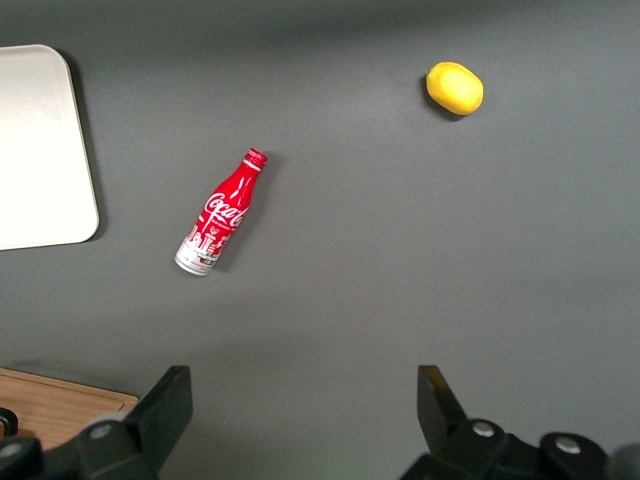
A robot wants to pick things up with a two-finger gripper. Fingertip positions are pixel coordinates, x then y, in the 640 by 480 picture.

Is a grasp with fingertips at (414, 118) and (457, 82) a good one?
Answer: No

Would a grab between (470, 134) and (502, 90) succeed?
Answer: No

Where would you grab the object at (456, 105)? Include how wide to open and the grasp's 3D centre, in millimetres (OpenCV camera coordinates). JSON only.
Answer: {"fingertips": [[437, 114], [466, 65]], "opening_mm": 75, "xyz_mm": [177, -210, 533]}

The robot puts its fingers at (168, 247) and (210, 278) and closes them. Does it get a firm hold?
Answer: No

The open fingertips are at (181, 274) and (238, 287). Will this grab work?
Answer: No

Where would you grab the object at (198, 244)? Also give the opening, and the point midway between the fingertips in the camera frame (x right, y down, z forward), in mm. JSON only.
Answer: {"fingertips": [[204, 197], [248, 224]], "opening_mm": 73, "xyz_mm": [-140, -42, 552]}

